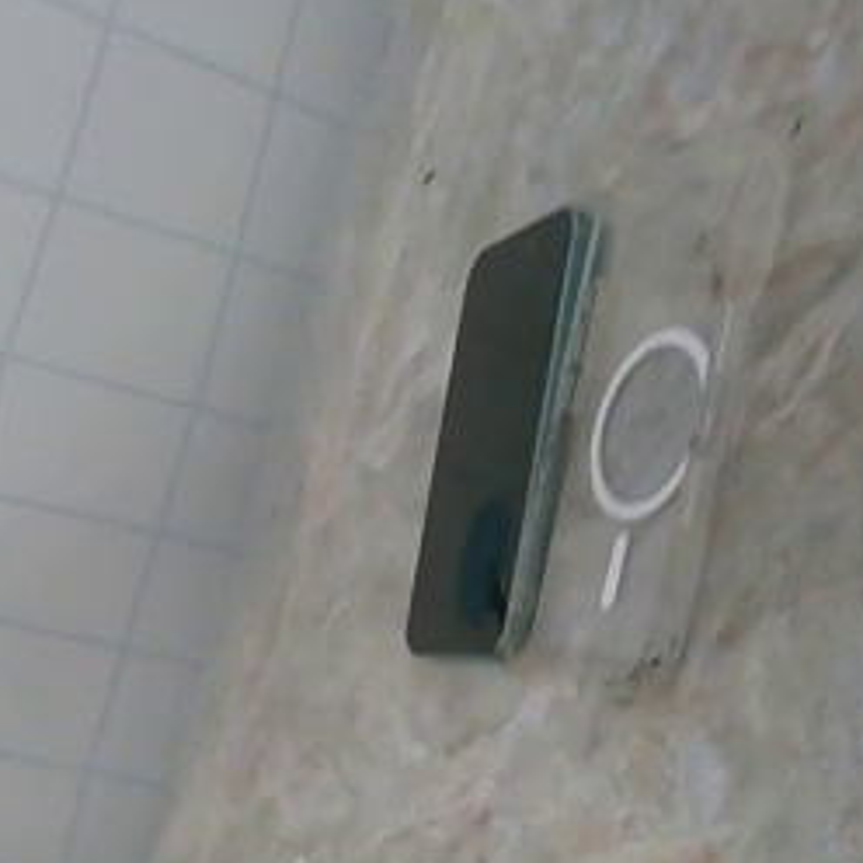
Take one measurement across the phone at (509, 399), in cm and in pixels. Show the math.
Physical size: about 14.5 cm
Edge pixels: (464, 657), (541, 222)
Size in the image = sqrt((541 - 464)^2 + (657 - 222)^2) = 442 px
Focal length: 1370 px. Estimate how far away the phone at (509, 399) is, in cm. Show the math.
Depth = focal length * physical size / size in the image = 1370 * 14.5 / 442 = 44.9 cm
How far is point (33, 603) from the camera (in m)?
0.726
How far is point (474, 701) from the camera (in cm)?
43.9
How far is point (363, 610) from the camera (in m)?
0.533
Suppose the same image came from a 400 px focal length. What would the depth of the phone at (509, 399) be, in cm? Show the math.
Depth = focal length * physical size / size in the image = 400 * 14.5 / 442 = 13.1 cm
